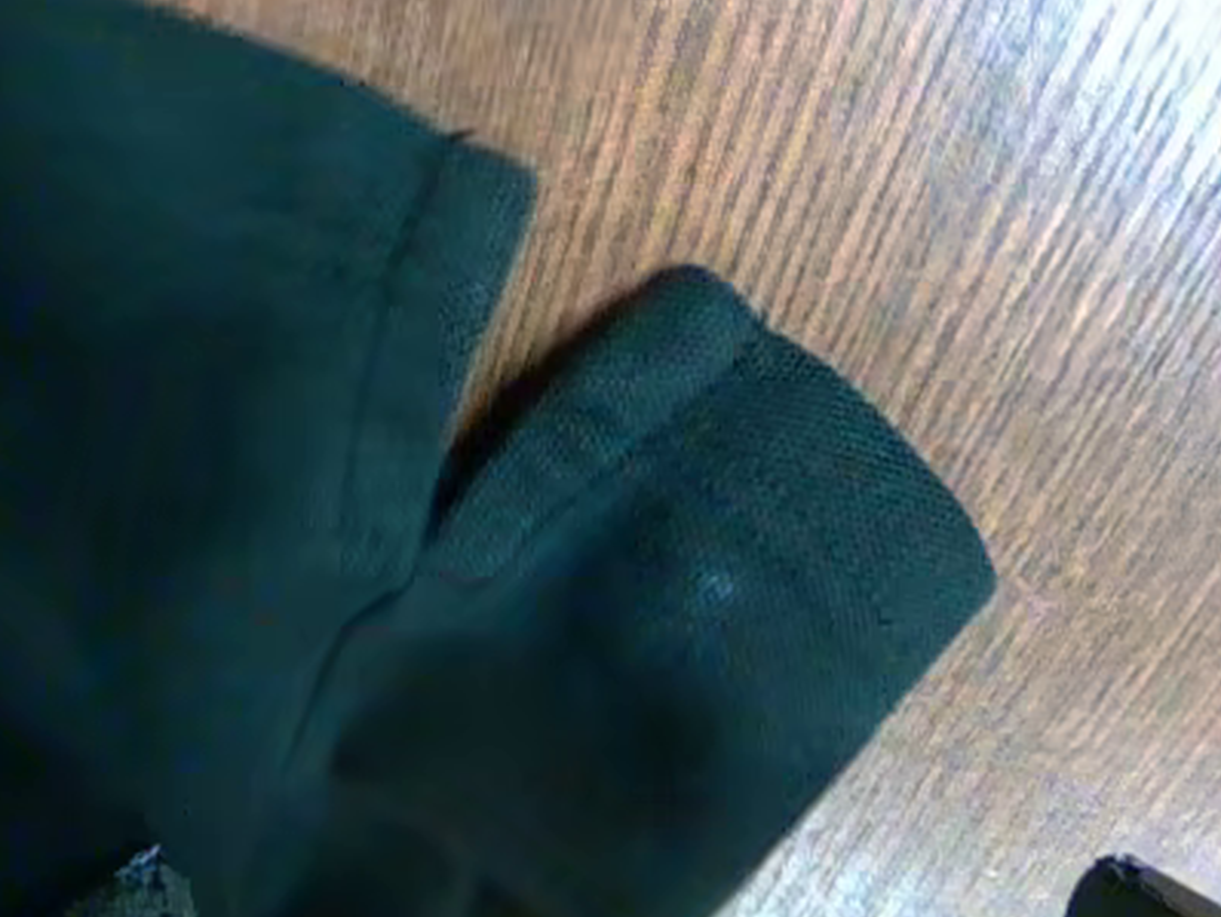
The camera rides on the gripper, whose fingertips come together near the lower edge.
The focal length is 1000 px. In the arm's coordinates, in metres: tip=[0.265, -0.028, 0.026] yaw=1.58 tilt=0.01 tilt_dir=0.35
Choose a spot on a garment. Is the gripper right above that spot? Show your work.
Garment: at (99, 602)
Spot straight below the gripper: (625, 736)
Offset right in the image: about -0.061 m
Offset up in the image: about 0.016 m
Image right, in the arm's axes = (cos(yaw), sin(yaw)) = (cos(1.58), sin(1.58)) = (-0.009, 1.000)
Image up, in the arm's axes = (-sin(yaw), cos(yaw)) = (-1.000, -0.009)
Move = offset right * image right + offset up * image up = -0.061 * (-0.009, 1.000) + 0.016 * (-1.000, -0.009) = (-0.015, -0.061) m
Target = tip + move = (0.265, -0.028) + (-0.015, -0.061) = (0.250, -0.089) m
Length of the move = sqrt((-0.015)^2 + (-0.061)^2) = 0.063 m
Lined up (within 0.02 m)? 0.063 >= 0.02, so no
